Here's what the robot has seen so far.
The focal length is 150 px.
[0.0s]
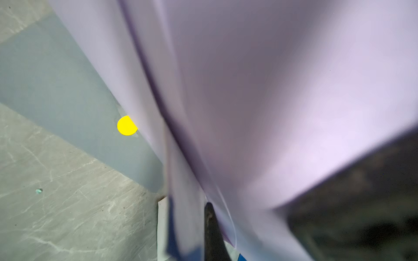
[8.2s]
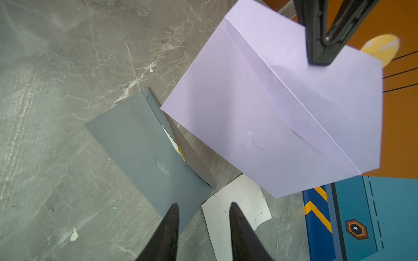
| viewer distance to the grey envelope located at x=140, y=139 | 24cm |
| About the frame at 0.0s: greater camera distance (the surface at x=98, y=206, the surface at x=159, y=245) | the surface at x=159, y=245 |
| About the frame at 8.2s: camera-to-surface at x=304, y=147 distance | 15cm |
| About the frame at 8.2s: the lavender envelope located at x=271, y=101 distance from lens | 14cm |
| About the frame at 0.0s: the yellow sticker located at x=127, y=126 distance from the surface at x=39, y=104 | 8cm |
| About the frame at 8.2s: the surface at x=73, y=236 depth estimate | 18cm |
